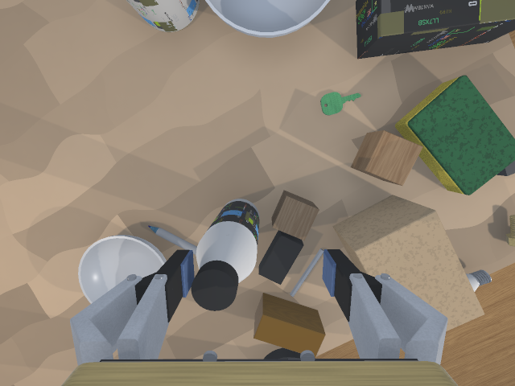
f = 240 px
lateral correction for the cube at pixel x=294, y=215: 4 centimeters right
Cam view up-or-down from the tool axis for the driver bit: down
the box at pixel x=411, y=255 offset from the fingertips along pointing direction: 6 centimeters
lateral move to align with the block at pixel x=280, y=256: 3 centimeters right
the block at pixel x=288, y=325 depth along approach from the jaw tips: 10 centimeters
